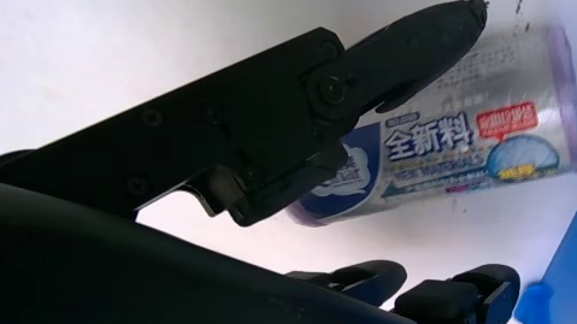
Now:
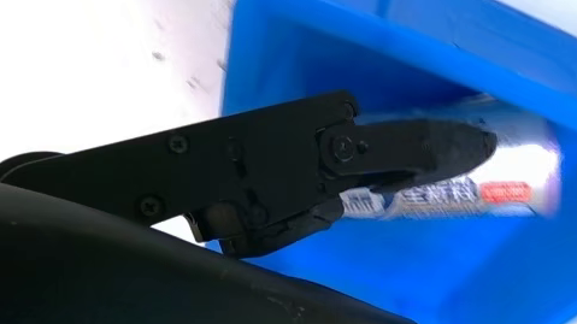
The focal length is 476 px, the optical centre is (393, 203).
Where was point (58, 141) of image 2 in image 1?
[345, 246]
